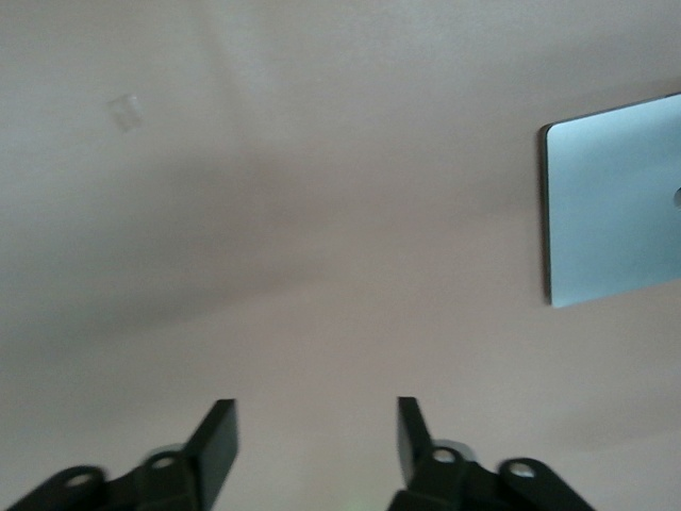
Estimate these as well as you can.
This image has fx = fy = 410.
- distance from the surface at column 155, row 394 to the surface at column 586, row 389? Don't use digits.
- Twenty-one inches
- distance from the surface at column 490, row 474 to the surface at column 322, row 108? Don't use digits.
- Thirteen inches
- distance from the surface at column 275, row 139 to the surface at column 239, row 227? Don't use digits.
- Four inches
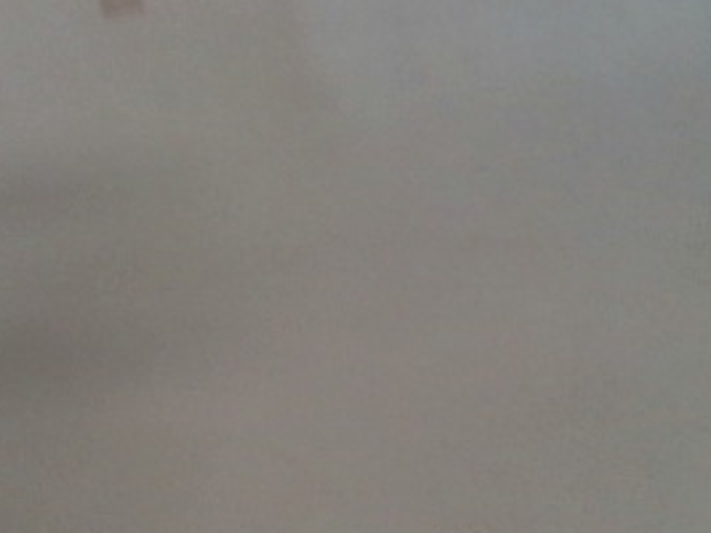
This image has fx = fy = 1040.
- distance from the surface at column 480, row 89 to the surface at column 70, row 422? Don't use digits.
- Twelve inches
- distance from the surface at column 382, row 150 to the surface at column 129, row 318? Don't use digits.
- Seven inches
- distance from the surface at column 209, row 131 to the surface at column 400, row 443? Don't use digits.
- Eight inches
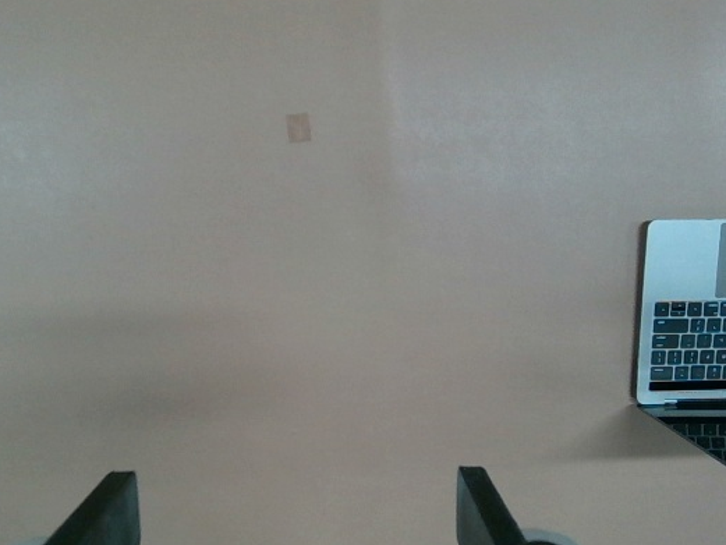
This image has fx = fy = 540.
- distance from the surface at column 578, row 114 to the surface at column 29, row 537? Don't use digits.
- Thirty inches
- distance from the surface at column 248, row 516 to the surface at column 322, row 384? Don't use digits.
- Seven inches
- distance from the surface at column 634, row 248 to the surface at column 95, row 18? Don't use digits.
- Twenty-four inches
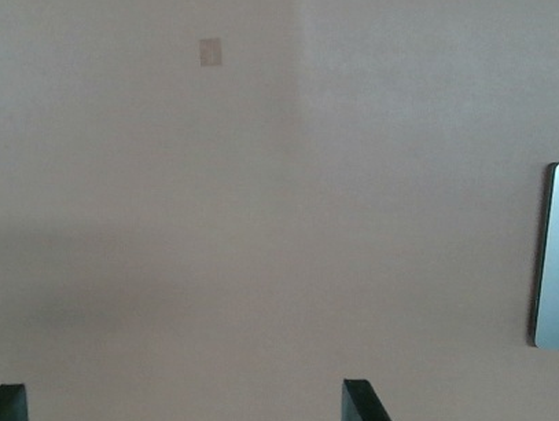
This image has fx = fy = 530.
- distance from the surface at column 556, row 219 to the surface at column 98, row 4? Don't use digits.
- Twenty-two inches
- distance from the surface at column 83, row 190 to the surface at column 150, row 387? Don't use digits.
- Nine inches
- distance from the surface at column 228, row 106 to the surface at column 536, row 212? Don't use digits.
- Fourteen inches
